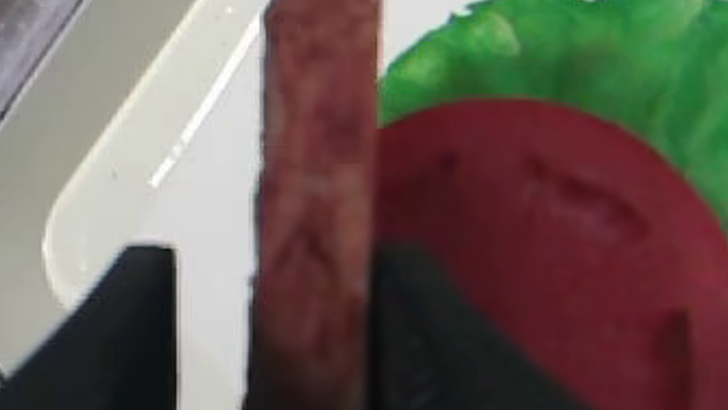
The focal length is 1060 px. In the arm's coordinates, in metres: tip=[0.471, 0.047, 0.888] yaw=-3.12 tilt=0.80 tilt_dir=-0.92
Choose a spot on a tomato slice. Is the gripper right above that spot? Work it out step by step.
Tomato slice: pixel (559, 221)
Going straight down, the gripper lands at: (268, 312)
Offset right in the image ≈ 0.016 m
Offset up in the image ≈ 0.018 m
Image right, in the arm's axes = (cos(yaw), sin(yaw)) = (cos(-3.12), sin(-3.12)) = (-1.000, -0.022)
Image up, in the arm's axes = (-sin(yaw), cos(yaw)) = (0.022, -1.000)
Move = offset right × image right + offset up × image up = 0.016 × (-1.000, -0.022) + 0.018 × (0.022, -1.000) = (-0.016, -0.018) m
Target = tip + move = (0.471, 0.047) + (-0.016, -0.018) = (0.455, 0.029) m
Length of the move = √((-0.016)² + (-0.018)²) = 0.024 m
Lined up (within 0.02 m)? 0.024 ≥ 0.02, so no
